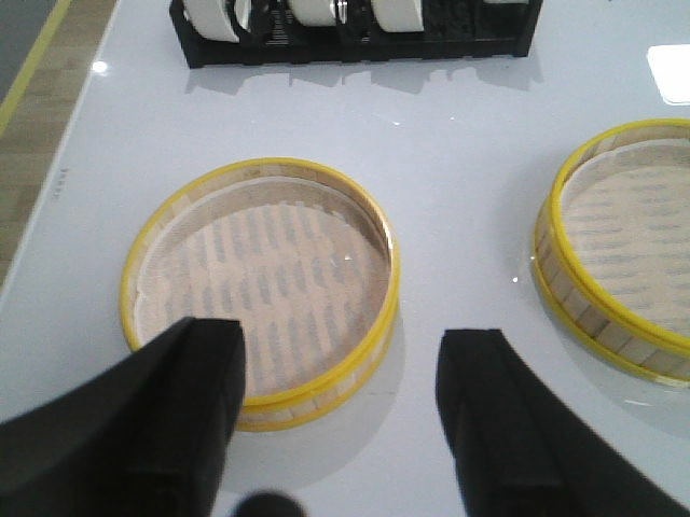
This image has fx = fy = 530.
Operator: Please report the distance between the lens and the point at 653,375.
Robot: 40.1 cm
Operator: What distance is there between the point at 642,485 and the point at 211,368?
Robot: 7.1 cm
Operator: Estimate the distance from the camera to the point at 642,485.
Robot: 6.9 cm
Operator: how far away is the point at 195,378 from the camera in this shot
Robot: 9.6 cm
